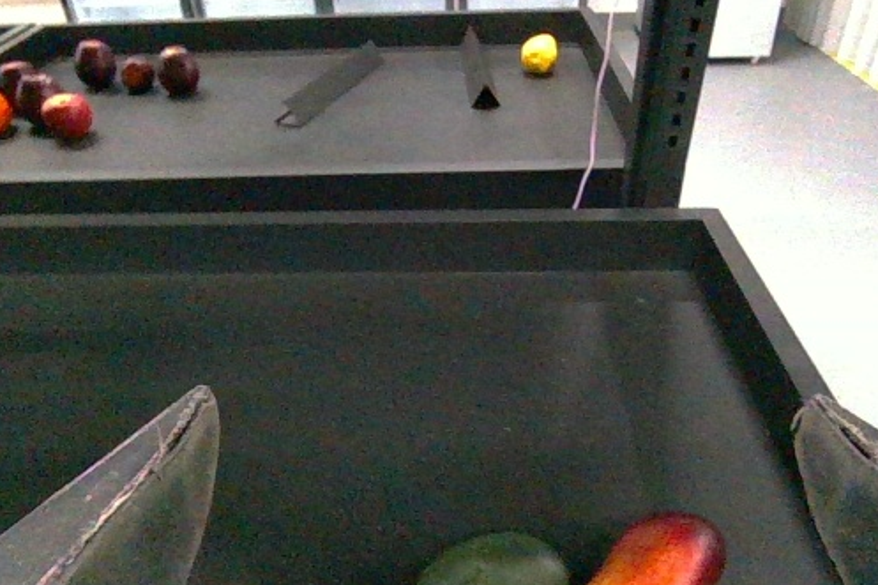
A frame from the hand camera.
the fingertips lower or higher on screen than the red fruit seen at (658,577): Higher.
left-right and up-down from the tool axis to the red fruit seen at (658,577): 5.0 inches to the right, 13.2 inches down.
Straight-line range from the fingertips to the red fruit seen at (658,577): 16.4 inches.
